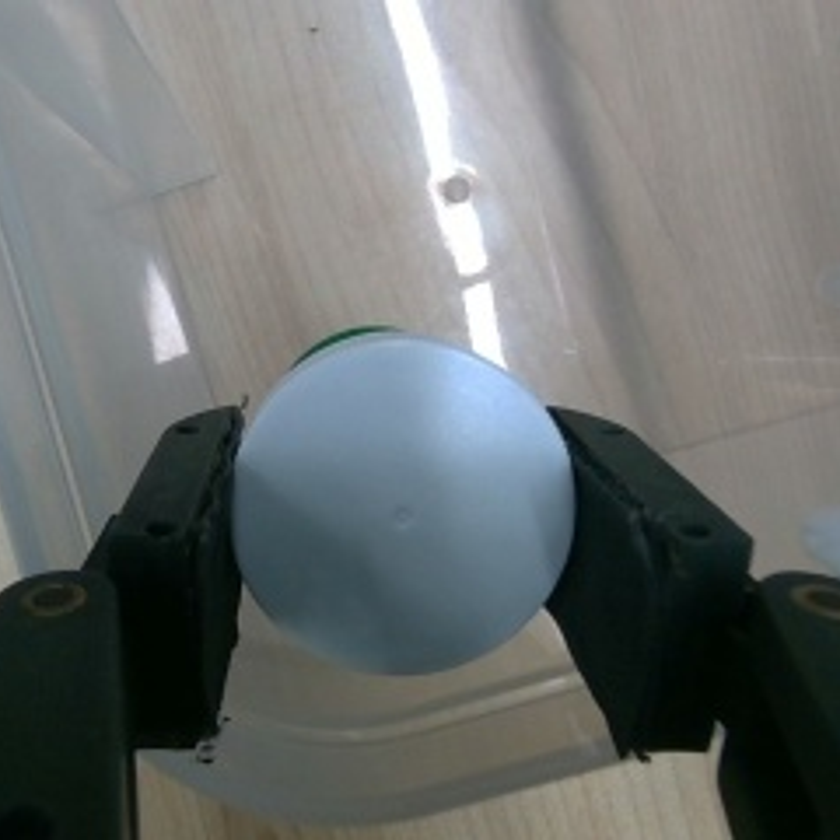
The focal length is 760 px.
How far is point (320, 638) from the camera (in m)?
0.09
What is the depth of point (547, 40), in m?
0.17
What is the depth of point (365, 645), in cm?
8.8
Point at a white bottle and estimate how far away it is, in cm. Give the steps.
Position in the image: (400, 505)
Endpoints: (404, 334), (404, 673)
Apparent size = 673 - 334 = 339 px
True size ≈ 3.9 cm
Distance = focal length * true size / apparent size = 760 * 3.9 / 339 = 8.7 cm
